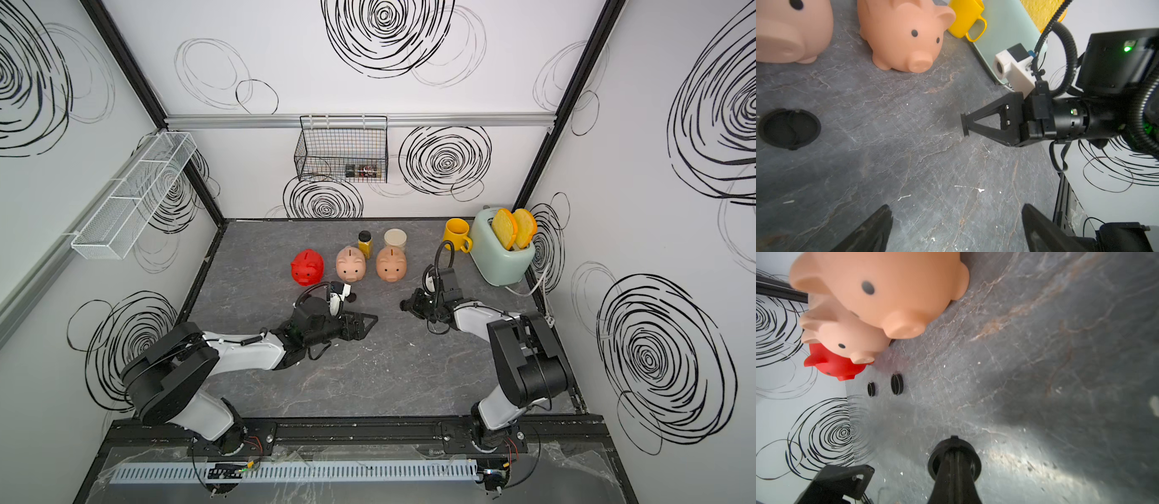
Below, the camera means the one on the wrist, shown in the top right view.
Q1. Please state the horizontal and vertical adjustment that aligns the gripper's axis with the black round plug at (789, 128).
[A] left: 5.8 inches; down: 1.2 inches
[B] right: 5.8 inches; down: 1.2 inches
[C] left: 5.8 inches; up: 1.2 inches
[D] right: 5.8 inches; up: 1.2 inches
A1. [C]

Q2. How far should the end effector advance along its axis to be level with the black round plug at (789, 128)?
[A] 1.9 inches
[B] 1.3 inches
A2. [A]

